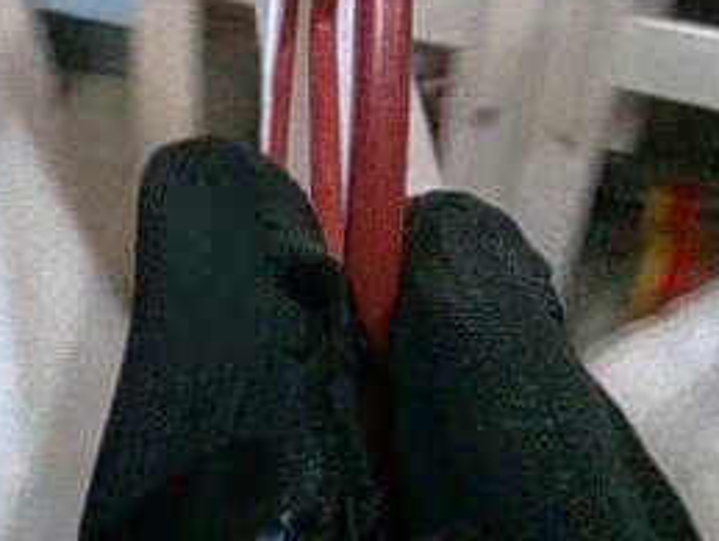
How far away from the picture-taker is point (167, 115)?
102.8 centimetres

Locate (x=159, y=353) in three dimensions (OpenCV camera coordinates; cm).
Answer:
(-1.2, 0.5, 6.9)

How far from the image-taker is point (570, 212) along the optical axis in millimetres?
928

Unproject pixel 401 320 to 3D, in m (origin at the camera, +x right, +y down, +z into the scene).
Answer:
(0.003, 0.003, 0.078)

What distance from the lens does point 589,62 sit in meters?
0.84

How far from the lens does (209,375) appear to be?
0.07m

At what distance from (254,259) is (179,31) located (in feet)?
3.05

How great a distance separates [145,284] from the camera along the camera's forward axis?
0.08 meters

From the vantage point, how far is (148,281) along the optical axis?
76 millimetres

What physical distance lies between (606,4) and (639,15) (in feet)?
0.12

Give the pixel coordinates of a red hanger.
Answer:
(373, 1)

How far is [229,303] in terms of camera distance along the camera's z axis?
7.0 cm

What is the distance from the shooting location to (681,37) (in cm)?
82.2
